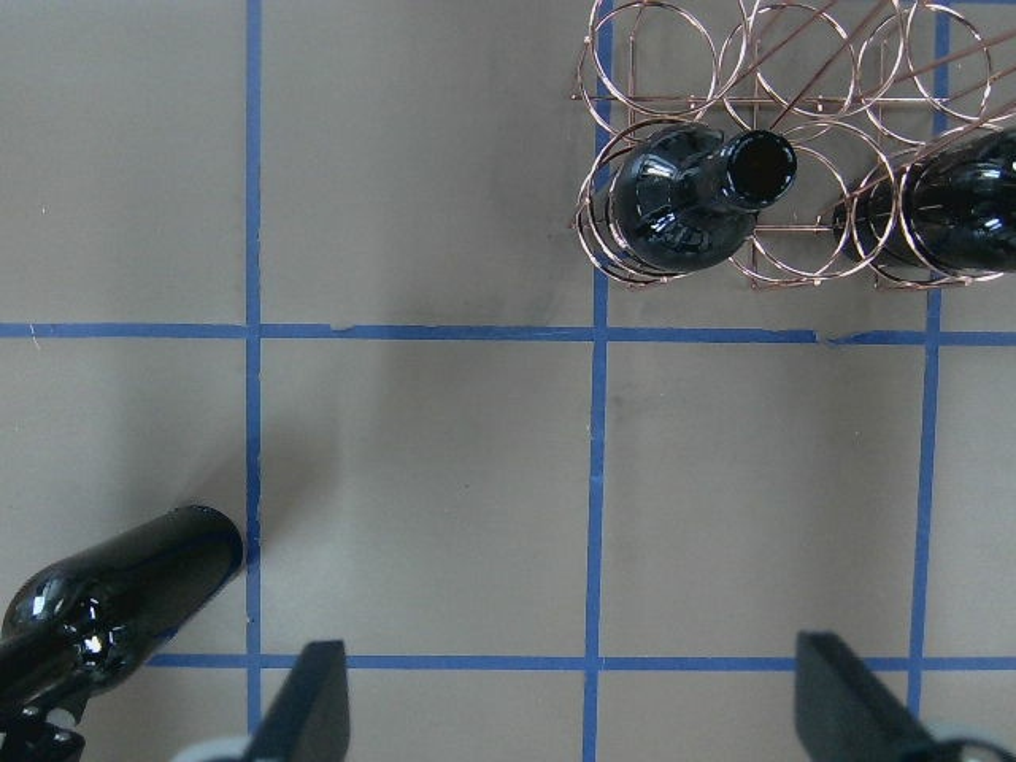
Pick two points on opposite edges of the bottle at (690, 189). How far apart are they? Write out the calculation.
Actual span ≈ 6.8 cm
Edges: (638, 147), (747, 236)
Span in pixels = √((747 − 638)² + (236 − 147)²) = 141 px
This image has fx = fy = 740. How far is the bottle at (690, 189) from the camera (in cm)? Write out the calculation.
Depth = focal length × actual span / span in pixels = 740 × 6.8 / 141 = 35.7 cm
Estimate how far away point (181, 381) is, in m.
0.521
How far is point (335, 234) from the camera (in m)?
0.515
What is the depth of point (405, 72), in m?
0.509
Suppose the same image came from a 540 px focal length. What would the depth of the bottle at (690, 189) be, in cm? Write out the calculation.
Depth = focal length × actual span / span in pixels = 540 × 6.8 / 141 = 26.0 cm
